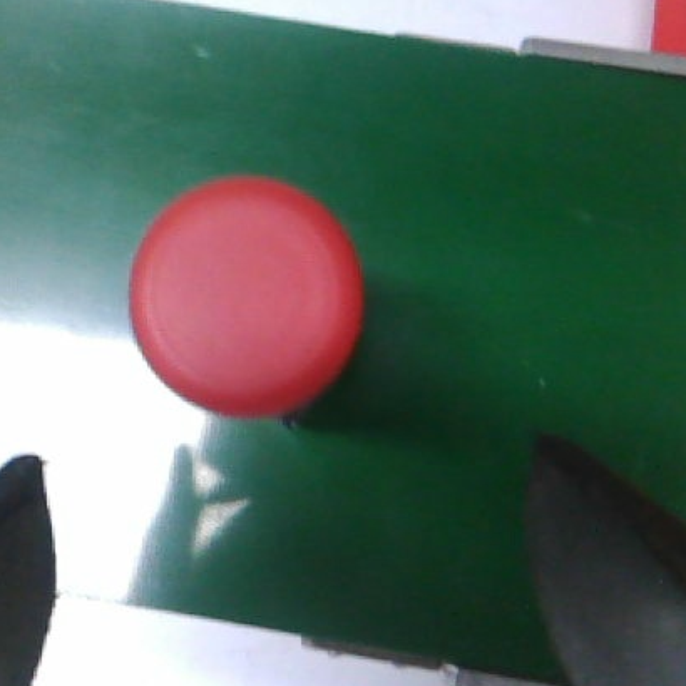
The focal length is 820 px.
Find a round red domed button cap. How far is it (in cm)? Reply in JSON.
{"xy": [245, 270], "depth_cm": 11.9}
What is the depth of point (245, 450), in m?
0.20
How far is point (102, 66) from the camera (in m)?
0.21
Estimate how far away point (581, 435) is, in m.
0.20
